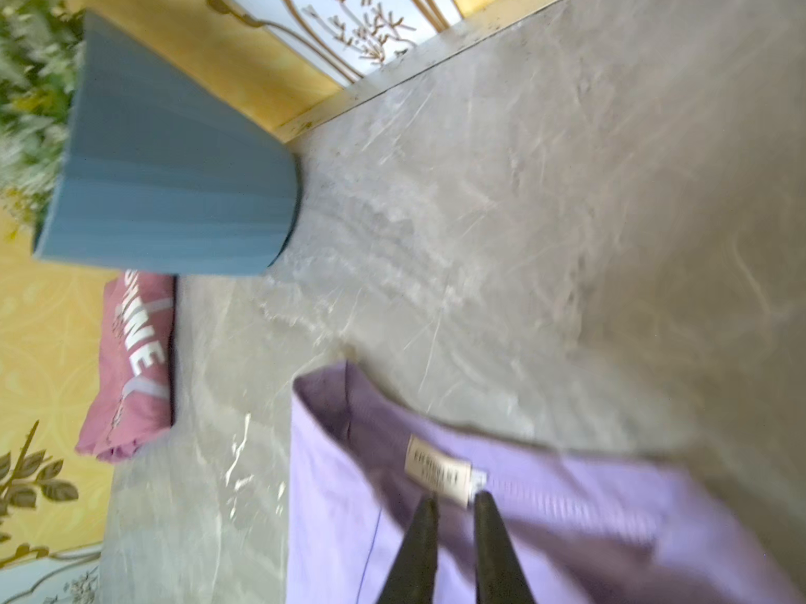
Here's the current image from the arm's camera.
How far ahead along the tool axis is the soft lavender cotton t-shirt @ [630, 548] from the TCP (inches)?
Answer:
~0.4 in.
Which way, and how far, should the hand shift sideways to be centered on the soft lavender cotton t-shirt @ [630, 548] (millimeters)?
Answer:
Right 63 mm.
